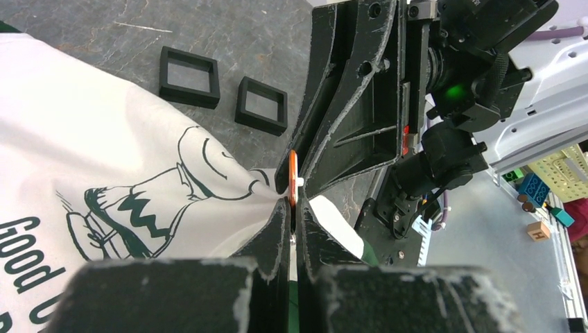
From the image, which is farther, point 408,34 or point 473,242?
point 473,242

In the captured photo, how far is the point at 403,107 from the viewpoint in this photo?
190 millimetres

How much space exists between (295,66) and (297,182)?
41.5 cm

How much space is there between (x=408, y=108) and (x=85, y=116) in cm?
29.3

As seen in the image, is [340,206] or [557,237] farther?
[557,237]

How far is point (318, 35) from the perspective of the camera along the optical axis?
0.633ft

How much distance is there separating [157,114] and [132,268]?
0.940 ft

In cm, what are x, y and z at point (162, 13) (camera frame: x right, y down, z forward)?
(-19.1, -21.6, 41.7)

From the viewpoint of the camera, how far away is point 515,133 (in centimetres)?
36.9

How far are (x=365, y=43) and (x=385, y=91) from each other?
0.108 ft

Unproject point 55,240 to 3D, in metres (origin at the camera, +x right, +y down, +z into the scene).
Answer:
(-0.193, 0.058, 0.236)

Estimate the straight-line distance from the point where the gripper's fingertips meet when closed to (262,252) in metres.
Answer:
0.067

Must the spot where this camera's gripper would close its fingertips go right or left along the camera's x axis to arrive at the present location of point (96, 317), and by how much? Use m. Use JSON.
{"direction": "left", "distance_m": 0.018}

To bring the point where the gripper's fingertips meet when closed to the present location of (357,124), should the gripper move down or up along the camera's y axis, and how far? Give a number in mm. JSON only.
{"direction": "up", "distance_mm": 45}

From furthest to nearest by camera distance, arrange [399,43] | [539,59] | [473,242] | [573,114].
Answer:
[473,242] > [573,114] > [539,59] > [399,43]

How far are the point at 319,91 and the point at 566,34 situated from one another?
257 millimetres

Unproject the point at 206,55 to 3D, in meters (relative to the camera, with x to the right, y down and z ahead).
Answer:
(-0.132, -0.158, 0.424)

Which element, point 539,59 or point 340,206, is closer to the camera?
point 539,59

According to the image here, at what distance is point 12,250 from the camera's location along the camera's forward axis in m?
0.221

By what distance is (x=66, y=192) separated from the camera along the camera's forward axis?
10.29 inches

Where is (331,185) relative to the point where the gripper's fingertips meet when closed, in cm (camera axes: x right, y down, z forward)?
(2.2, -0.8, 3.0)

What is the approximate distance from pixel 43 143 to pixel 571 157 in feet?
3.403

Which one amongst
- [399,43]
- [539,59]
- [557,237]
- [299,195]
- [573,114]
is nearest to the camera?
[299,195]

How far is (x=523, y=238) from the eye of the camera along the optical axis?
26.06 inches

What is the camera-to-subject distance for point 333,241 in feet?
0.299

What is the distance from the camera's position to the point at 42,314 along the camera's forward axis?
21.7cm

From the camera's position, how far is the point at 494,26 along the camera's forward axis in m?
0.208
